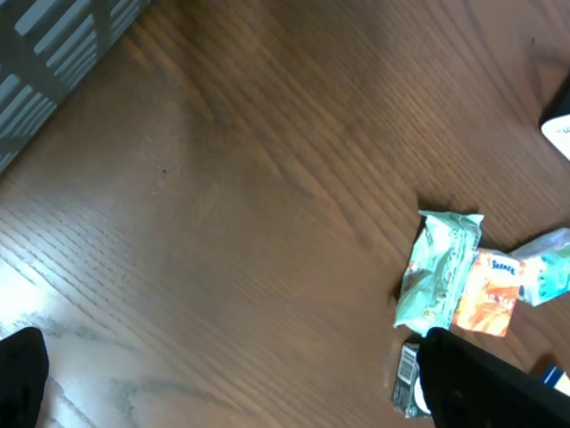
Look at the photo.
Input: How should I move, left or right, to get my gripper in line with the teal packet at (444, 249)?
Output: right
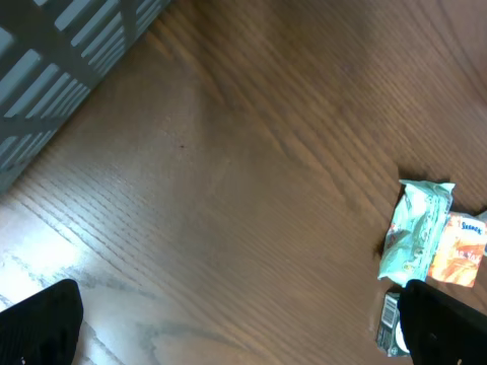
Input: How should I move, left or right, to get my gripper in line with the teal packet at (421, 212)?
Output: right
